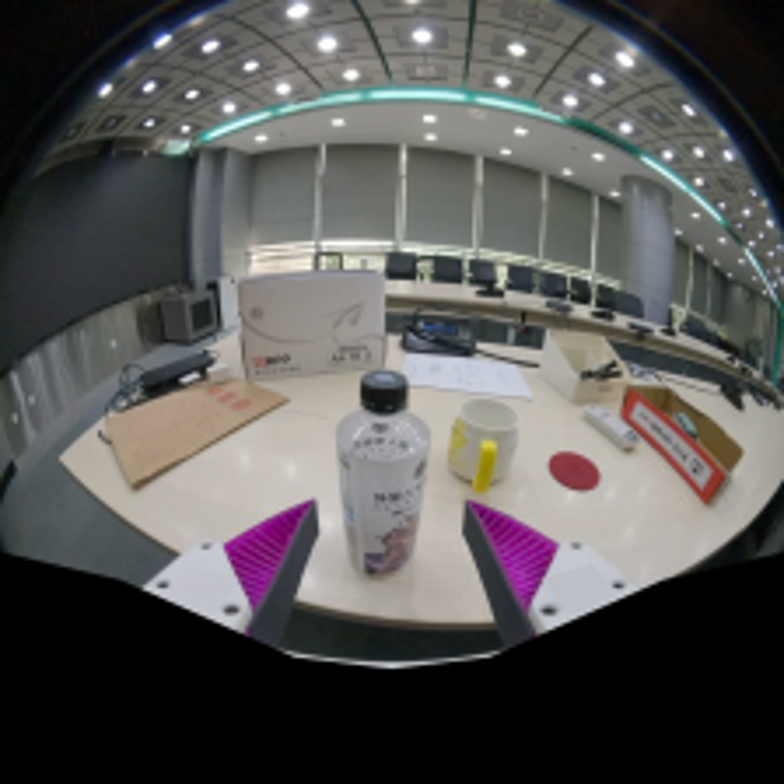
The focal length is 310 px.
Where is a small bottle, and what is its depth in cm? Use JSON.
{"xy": [383, 449], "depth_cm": 18.8}
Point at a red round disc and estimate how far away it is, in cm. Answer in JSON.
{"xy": [568, 470], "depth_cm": 38.9}
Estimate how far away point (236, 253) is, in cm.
411.9
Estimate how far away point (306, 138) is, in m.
3.360
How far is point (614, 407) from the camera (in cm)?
57.7
